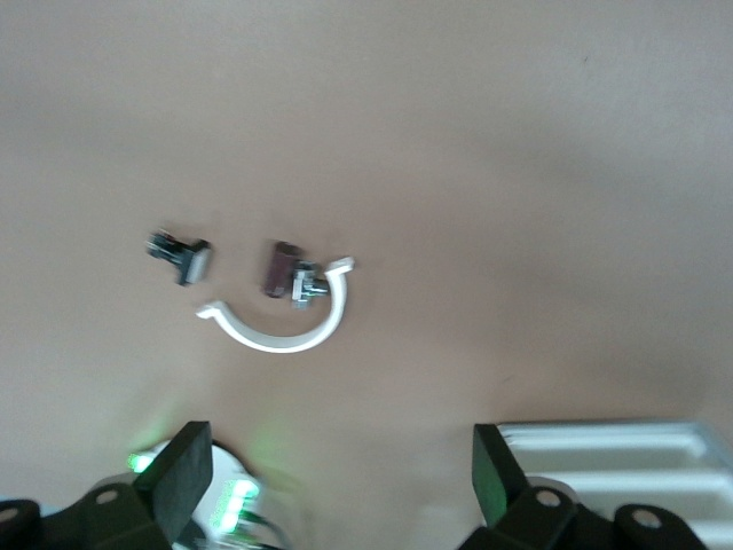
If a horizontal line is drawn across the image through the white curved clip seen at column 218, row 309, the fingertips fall below it.
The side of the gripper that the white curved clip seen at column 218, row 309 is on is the left.
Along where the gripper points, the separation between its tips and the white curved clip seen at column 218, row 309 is 38 cm.
